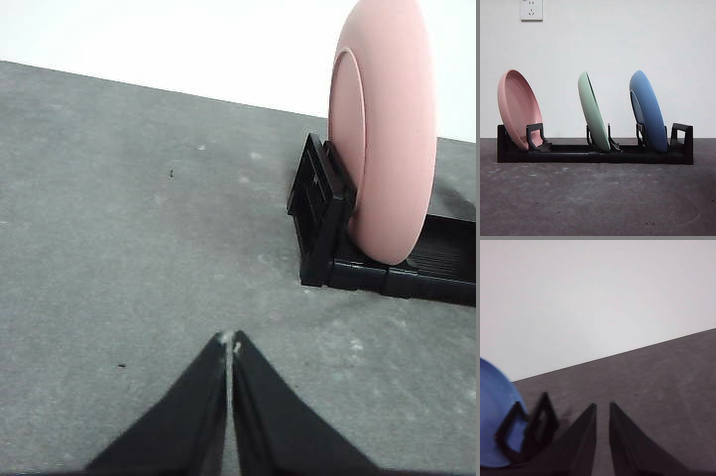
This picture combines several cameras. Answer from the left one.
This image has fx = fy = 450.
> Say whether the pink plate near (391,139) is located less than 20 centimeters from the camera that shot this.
No
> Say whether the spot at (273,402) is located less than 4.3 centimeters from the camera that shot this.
No
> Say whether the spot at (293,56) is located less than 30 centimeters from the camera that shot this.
No
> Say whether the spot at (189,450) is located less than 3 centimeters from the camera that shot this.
No
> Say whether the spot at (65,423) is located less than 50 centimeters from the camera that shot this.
Yes
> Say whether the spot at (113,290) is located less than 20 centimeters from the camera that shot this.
No
